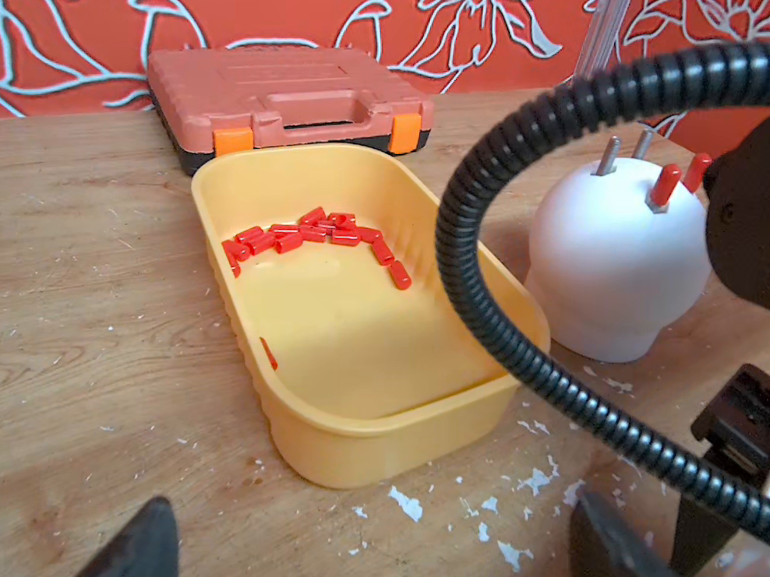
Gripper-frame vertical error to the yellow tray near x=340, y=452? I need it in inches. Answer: down 4.2
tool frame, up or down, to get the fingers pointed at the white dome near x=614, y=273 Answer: down
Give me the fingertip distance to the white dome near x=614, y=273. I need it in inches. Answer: 11.2
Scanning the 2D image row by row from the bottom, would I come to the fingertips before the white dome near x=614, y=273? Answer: yes
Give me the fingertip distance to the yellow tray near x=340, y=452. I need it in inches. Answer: 5.9
